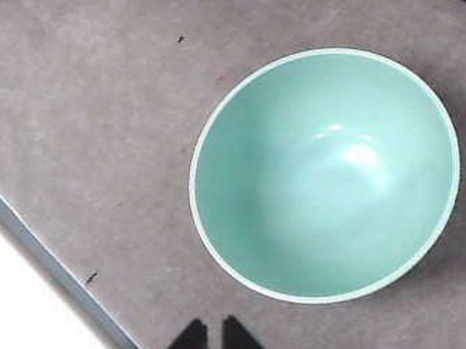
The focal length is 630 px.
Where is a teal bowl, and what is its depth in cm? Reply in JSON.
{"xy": [327, 161], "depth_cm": 33.4}
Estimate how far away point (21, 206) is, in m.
0.403
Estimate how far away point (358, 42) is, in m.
0.356
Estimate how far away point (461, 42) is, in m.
0.334
